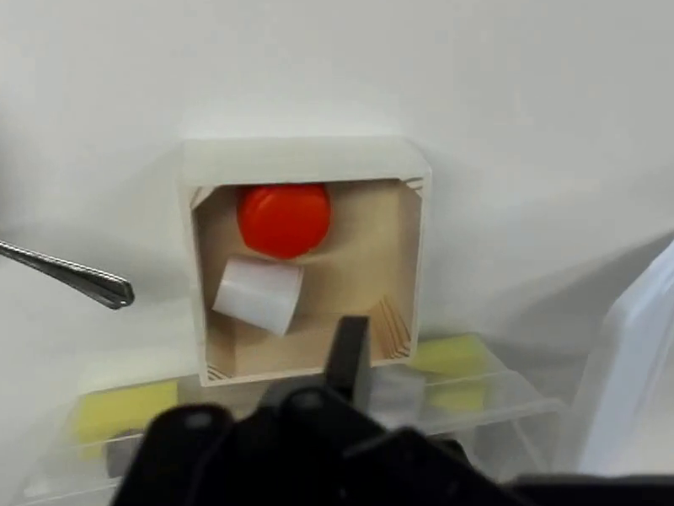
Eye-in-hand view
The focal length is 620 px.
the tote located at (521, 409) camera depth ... 36 centimetres
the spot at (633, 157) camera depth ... 42 centimetres
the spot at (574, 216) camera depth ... 44 centimetres
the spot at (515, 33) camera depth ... 37 centimetres
